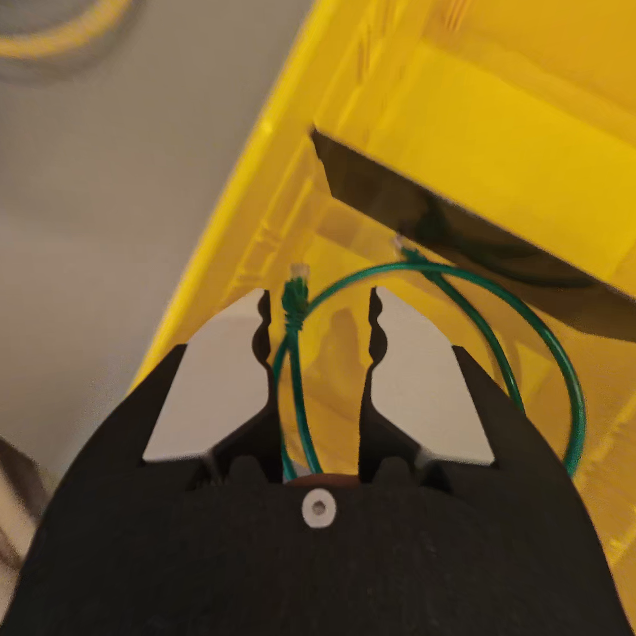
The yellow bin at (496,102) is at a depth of 0.177 meters.
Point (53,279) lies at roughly 0.224 meters from the camera.
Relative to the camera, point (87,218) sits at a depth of 0.217 meters.
